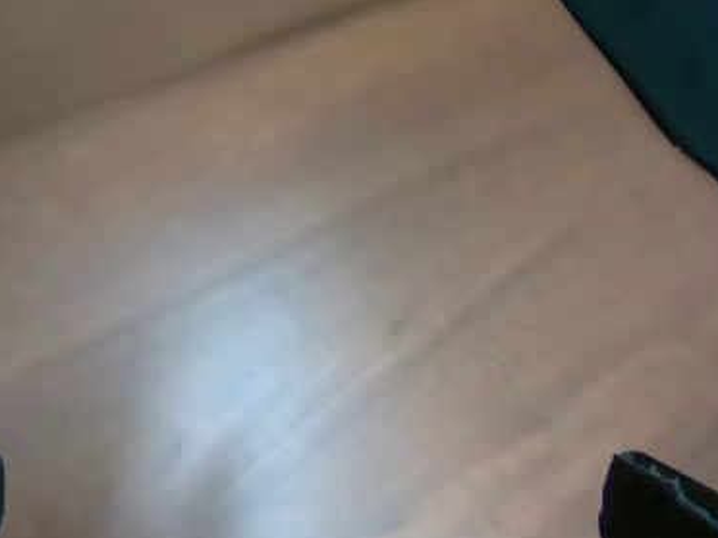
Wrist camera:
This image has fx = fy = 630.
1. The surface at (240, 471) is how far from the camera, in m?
Its depth is about 0.41 metres.
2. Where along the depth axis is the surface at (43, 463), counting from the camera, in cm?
Somewhere near 38 centimetres.
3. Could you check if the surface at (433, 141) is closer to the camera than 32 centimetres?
No
